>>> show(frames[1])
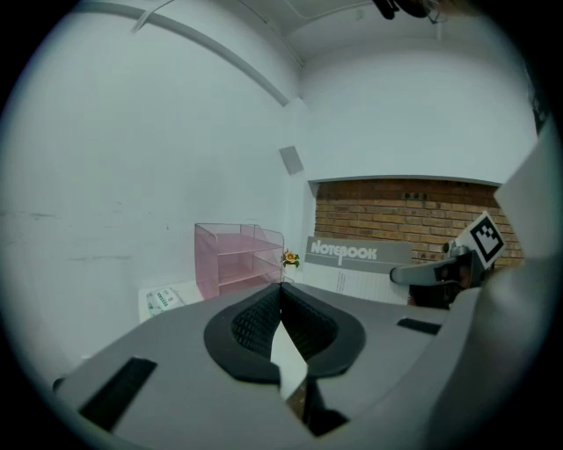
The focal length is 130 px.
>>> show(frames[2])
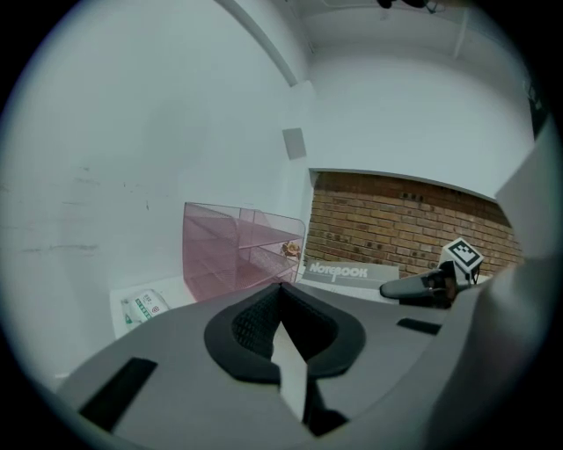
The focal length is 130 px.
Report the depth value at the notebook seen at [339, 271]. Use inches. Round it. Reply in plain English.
The estimated depth of the notebook seen at [339, 271] from the camera is 9 inches.
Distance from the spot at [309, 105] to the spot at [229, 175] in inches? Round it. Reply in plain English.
As the crow flies, the spot at [229, 175] to the spot at [309, 105] is 32 inches.
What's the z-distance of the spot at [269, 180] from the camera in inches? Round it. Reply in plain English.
From where the picture was taken, the spot at [269, 180] is about 31 inches away.
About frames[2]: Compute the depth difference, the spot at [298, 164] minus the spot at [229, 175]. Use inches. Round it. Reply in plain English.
Along the optical axis, the spot at [298, 164] is offset behind the spot at [229, 175] by 15 inches.
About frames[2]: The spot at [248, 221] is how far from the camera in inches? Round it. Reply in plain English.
The camera's distance to the spot at [248, 221] comes out to 22 inches.
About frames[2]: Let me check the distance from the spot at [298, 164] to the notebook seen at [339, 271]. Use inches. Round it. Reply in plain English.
Between the spot at [298, 164] and the notebook seen at [339, 271], the distance is 34 inches.
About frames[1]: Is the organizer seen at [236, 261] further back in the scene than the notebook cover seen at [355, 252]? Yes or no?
yes
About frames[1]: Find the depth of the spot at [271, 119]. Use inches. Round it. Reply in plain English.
Measured from the camera, the spot at [271, 119] is 33 inches away.
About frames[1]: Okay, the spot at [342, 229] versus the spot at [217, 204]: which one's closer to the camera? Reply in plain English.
Between the spot at [217, 204] and the spot at [342, 229], the nearer to the camera turns out to be the spot at [217, 204].
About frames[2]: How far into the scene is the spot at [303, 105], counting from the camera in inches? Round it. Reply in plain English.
The camera's distance to the spot at [303, 105] comes out to 29 inches.
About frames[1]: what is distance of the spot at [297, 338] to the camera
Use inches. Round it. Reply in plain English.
The depth of the spot at [297, 338] is 3 inches.
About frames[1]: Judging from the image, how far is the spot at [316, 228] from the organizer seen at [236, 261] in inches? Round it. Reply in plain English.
The 3D distance between the spot at [316, 228] and the organizer seen at [236, 261] comes to 29 inches.
